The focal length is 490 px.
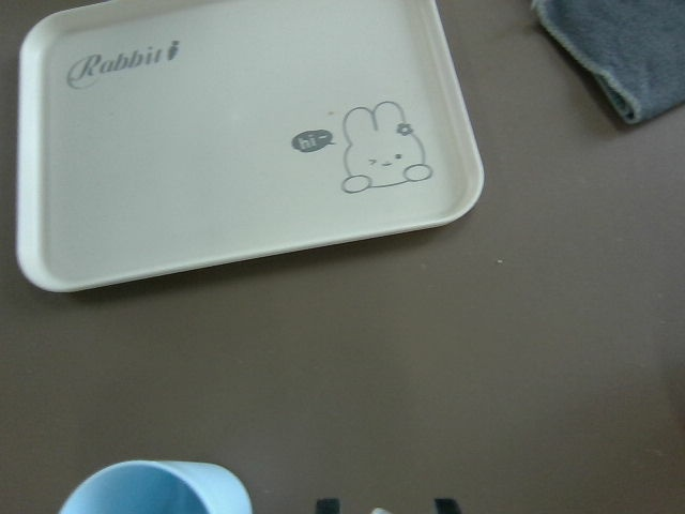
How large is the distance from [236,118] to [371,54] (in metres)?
0.11

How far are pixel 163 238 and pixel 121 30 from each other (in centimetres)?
17.7

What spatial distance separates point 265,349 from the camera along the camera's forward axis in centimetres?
30.3

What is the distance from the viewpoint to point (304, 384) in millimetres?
295

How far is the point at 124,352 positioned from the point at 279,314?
0.10 m

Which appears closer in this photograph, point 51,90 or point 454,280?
point 454,280

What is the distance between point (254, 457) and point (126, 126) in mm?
244

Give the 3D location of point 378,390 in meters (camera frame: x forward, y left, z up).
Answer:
(0.291, -0.020, -0.079)

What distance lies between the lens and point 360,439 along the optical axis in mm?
284

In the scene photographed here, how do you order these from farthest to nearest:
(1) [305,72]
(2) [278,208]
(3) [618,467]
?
(1) [305,72] → (2) [278,208] → (3) [618,467]

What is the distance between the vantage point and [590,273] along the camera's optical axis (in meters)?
0.30

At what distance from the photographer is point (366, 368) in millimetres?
295

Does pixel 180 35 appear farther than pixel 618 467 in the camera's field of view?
Yes

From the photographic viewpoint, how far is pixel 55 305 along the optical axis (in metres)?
0.32

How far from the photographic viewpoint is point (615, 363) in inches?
11.17

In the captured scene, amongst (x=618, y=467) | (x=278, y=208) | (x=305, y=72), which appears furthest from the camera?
(x=305, y=72)

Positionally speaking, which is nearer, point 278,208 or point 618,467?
point 618,467

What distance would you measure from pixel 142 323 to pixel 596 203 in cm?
29.6

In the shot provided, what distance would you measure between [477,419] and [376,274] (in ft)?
0.34

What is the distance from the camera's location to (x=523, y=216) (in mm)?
313

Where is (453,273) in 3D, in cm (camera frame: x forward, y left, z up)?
(30.6, -6.8, -1.1)

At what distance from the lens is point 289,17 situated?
14.57 inches

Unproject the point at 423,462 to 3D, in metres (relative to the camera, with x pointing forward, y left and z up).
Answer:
(0.278, -0.045, -0.116)
